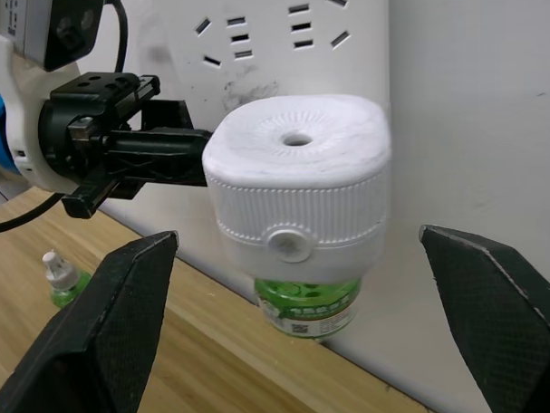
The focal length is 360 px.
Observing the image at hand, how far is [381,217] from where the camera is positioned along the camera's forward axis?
10.0 cm

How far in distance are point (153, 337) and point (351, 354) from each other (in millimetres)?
306

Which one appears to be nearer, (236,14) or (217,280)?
(236,14)

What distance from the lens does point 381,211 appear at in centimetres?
9.9

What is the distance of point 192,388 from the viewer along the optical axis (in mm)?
313

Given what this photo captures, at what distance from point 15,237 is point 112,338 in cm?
52.7

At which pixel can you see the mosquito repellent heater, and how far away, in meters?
(296,180), 0.087 meters

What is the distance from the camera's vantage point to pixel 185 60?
14.3 centimetres

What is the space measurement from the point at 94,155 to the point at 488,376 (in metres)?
0.160

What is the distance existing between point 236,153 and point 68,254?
440 millimetres

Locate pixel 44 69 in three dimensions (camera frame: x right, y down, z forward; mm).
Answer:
(-93, -56, 139)

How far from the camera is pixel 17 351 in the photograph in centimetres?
34.8

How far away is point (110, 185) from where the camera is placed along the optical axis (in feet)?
0.509

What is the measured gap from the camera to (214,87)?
0.145 metres

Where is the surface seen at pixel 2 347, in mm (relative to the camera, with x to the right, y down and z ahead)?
(-279, 144, 353)

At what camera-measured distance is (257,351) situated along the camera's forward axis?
0.335 metres

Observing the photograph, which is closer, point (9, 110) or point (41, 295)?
point (9, 110)

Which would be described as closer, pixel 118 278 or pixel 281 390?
pixel 118 278
